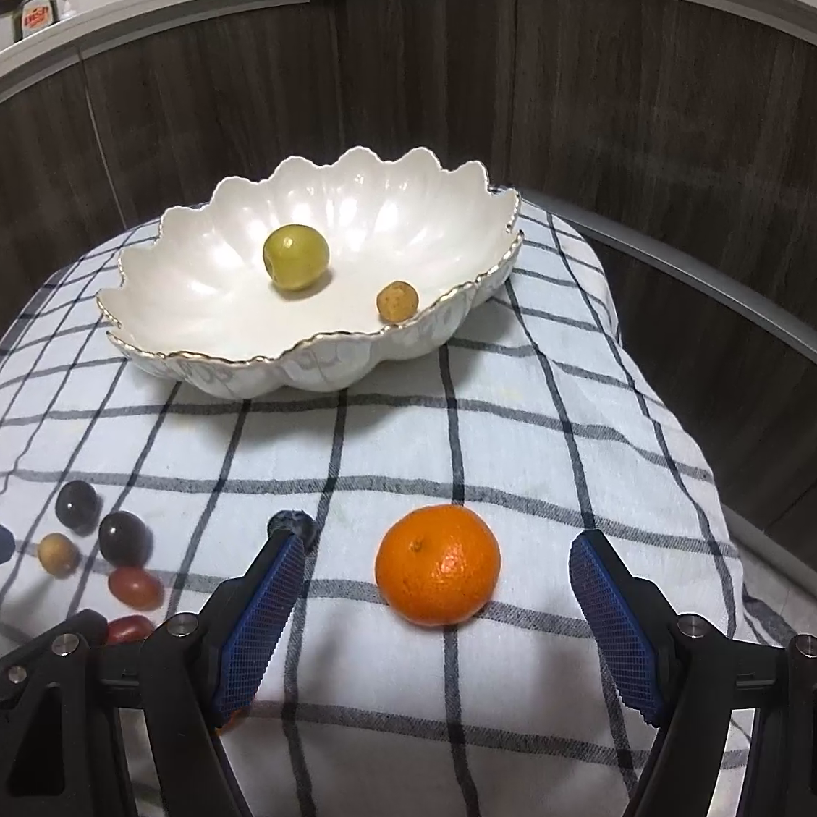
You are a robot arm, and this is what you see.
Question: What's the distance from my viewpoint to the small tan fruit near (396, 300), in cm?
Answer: It's about 25.7 centimeters away.

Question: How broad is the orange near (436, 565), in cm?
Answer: 4.5 centimeters, roughly.

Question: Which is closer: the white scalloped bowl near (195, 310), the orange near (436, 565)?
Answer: The orange is closest.

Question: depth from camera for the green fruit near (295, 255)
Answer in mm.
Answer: Around 276 millimeters.

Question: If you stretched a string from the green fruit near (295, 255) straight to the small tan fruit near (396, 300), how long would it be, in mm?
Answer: That's roughly 84 millimeters.

